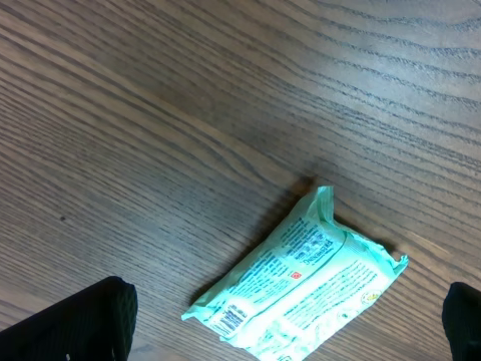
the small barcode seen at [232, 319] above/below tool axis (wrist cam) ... 3.6 inches down
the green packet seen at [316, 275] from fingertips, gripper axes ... 0.7 inches right, then 2.1 inches down, then 2.7 inches forward
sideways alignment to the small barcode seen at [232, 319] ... 1.3 inches left
